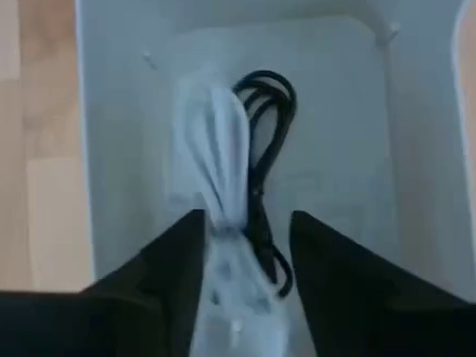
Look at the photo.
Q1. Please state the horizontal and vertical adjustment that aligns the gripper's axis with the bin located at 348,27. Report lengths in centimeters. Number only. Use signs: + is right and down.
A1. (6.3, -6.0)

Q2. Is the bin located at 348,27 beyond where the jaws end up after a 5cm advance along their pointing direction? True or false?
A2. true

